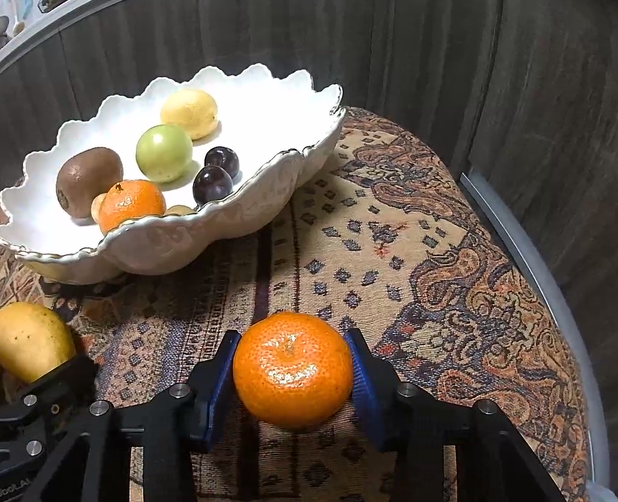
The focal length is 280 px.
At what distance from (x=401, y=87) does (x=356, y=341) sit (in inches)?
23.73

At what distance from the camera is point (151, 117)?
25.8cm

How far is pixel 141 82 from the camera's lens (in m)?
0.523

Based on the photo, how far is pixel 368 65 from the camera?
1.880 ft

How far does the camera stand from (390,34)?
0.502m

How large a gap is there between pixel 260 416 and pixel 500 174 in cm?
37.0

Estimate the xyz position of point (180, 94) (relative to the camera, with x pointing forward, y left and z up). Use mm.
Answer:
(222, 122, 154)

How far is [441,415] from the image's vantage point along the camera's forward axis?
0.063m

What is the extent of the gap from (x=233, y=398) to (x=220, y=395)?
1.51 inches

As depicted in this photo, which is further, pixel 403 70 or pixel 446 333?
pixel 403 70

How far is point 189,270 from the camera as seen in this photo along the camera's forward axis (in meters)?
0.156

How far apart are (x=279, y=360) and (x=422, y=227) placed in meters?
0.139

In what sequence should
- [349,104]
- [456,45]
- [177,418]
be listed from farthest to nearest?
[349,104]
[456,45]
[177,418]

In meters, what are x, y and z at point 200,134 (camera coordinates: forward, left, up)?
(0.244, 0.104, 0.115)

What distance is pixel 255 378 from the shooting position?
8.4 centimetres

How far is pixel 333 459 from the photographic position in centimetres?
9.1

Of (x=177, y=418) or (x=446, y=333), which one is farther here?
(x=446, y=333)
